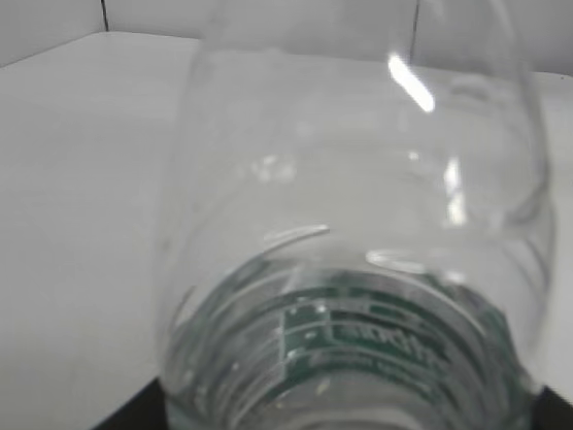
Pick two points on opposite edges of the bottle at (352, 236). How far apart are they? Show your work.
Physical size ~ 23.2 cm
Edges: (159, 236), (552, 236)
Size in pixels = 552 - 159 = 393 px
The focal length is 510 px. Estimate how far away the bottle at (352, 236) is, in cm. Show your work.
Distance from the camera = focal length * physical size / size in pixels = 510 * 23.2 / 393 = 30.1 cm
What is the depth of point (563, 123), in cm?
48.5
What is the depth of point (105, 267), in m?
0.258
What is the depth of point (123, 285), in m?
0.248
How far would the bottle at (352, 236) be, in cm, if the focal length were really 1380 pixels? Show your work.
Distance from the camera = focal length * physical size / size in pixels = 1380 * 23.2 / 393 = 81.5 cm
